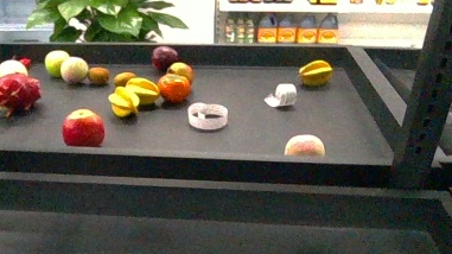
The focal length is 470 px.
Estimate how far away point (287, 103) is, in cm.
125.7
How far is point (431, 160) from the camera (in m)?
0.791
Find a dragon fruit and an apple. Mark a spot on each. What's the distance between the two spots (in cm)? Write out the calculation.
Dragon fruit: at (12, 93), depth ~ 123.0 cm
Apple: at (83, 128), depth ~ 106.5 cm
Offset across the image ~ 24.2 cm
Depth offset = 123.0 - 106.5 = 16.5 cm
Distance = sqrt(offset across the image**2 + depth offset**2) = sqrt(24.2**2 + 16.5**2) = 29.3 cm
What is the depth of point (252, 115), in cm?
122.1
